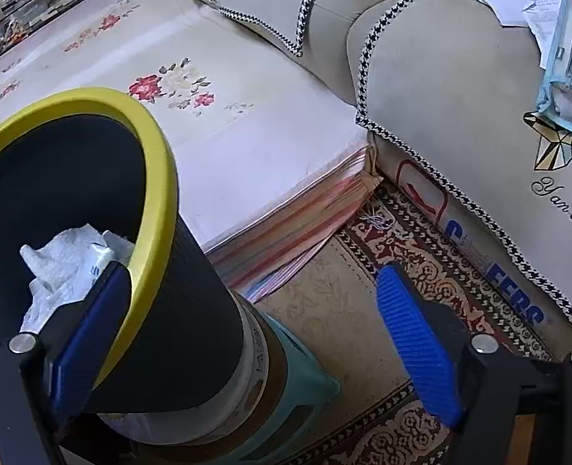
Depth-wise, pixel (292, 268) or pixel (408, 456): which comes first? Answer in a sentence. Between pixel (292, 268) and pixel (408, 456), the one closer to the camera is pixel (408, 456).
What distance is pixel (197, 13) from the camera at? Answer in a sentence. Along the camera's viewing axis, pixel (197, 13) is 120.5 centimetres out.
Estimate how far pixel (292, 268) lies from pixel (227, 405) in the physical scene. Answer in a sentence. The actual distance between pixel (227, 405) and pixel (292, 268) is close to 51.5 centimetres.
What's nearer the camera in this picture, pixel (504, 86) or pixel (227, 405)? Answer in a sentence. The nearer to the camera, of pixel (504, 86) and pixel (227, 405), is pixel (227, 405).
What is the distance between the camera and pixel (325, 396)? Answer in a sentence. From the viewpoint of this photo, pixel (325, 396) is 65.1 centimetres away.
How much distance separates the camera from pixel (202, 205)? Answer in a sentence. Pixel (202, 205) appears at a camera distance of 76.1 centimetres.
